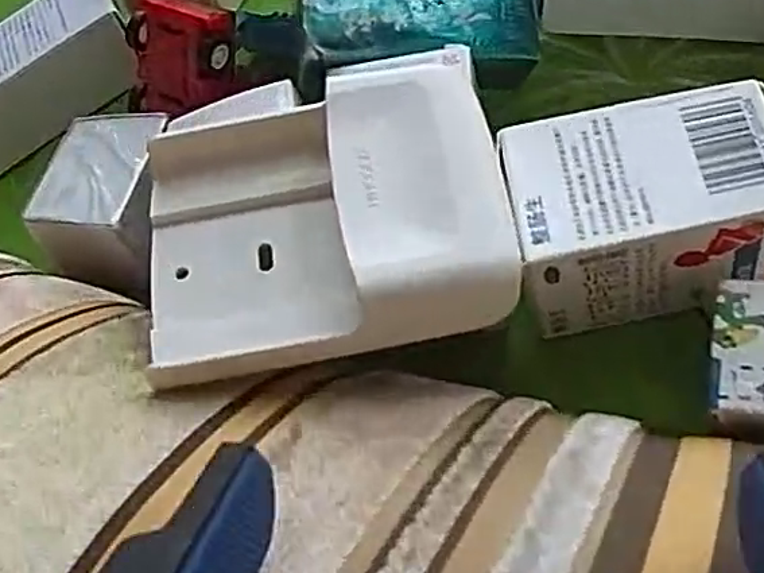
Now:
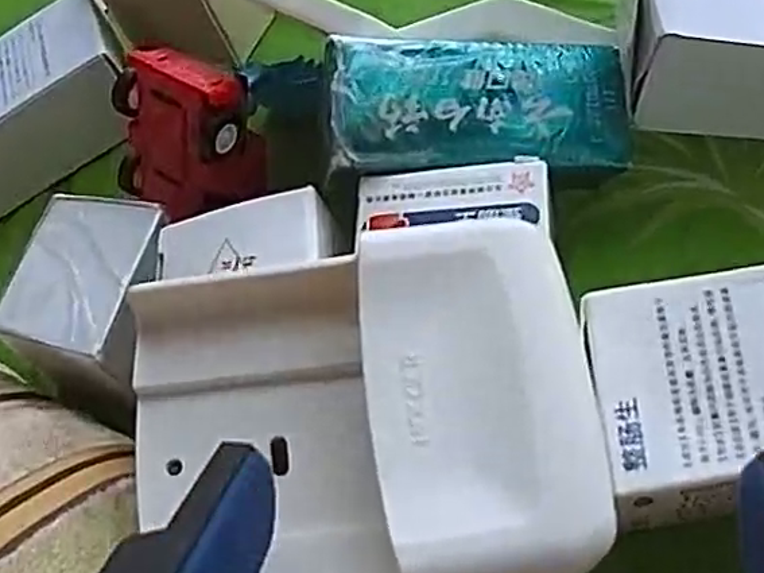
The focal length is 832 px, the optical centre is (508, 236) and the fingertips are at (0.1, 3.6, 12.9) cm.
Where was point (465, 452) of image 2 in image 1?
[407, 211]
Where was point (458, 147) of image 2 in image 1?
[401, 42]
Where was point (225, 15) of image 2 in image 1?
out of view
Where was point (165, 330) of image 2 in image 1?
[173, 175]
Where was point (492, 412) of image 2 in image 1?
[426, 185]
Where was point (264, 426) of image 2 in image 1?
[255, 236]
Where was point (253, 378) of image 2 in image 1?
[246, 202]
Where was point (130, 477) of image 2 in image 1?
[140, 312]
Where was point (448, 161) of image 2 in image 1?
[393, 52]
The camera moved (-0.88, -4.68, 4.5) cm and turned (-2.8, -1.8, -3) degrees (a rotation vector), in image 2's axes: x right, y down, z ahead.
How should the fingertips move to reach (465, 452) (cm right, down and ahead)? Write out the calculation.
Match in image 1: (407, 211)
Lens distortion: small
Without the rotation = (407, 211) rotated by (2.8, 1.8, 3) degrees = (436, 166)
Parallax in y = 166 − 452 = -286 px
Pixels from centre = 166 − 236 = -70 px
Depth = (focal length × move down − pixels from centre × move ahead) ÷ parallax = (832 × (-4.68) − (-70) × 4.5) ÷ (-286) = (-3893.76 − (-315)) ÷ (-286) = -3578.76 ÷ (-286) = 12.5 cm
Right of the camera = (x − centre x) × depth ÷ focal length = (465 − 508) × 12.5 ÷ 832 = -0.6 cm
Down from the camera = (y − centre y) × depth ÷ focal length = (452 − 236) × 12.5 ÷ 832 = 3.2 cm
From the fingertips = (right, down, depth) − fingertips = (-0.6, 3.2, 12.5) − (0.1, 3.6, 12.9) = (-0.7, -0.4, -0.4) cm
Would closing now pinch that exact spot? yes
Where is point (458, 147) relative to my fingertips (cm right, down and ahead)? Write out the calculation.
Match in image 1: (401, 42)
Lens distortion: small
Without the rotation = (401, 42) rotated by (2.8, 1.8, 3) degrees = (438, -5)
Parallax in y = -5 − 147 = -152 px
Pixels from centre = -5 − 236 = -241 px
Depth = (focal length × move down − pixels from centre × move ahead) ÷ parallax = (832 × (-4.68) − (-241) × 4.5) ÷ (-152) = (-3893.76 − (-1084.5)) ÷ (-152) = -2809.26 ÷ (-152) = 18.5 cm
Right of the camera = (x − centre x) × depth ÷ focal length = (458 − 508) × 18.5 ÷ 832 = -1.1 cm
Down from the camera = (y − centre y) × depth ÷ focal length = (147 − 236) × 18.5 ÷ 832 = -2.0 cm
From the fingertips = (right, down, depth) − fingertips = (-1.1, -2.0, 18.5) − (0.1, 3.6, 12.9) = (-1.2, -5.6, 5.6) cm
Would closing now pinch that exact spot? no
